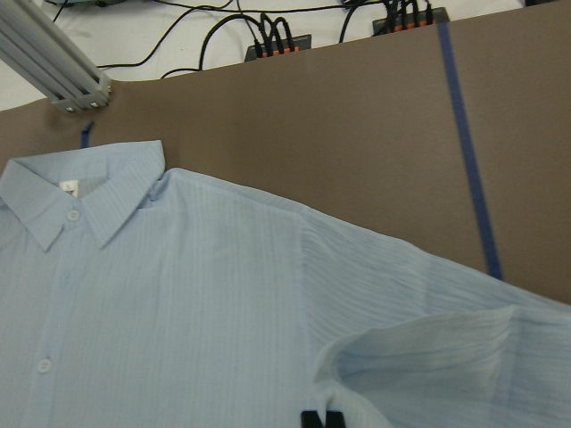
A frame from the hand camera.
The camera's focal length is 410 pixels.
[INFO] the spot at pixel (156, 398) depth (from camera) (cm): 34.4
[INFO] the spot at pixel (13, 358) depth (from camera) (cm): 39.0
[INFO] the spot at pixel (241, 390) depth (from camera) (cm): 33.0
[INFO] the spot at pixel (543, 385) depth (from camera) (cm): 28.3
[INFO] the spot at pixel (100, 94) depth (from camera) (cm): 46.6
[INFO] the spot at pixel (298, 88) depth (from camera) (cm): 42.9
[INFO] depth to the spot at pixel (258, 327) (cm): 34.5
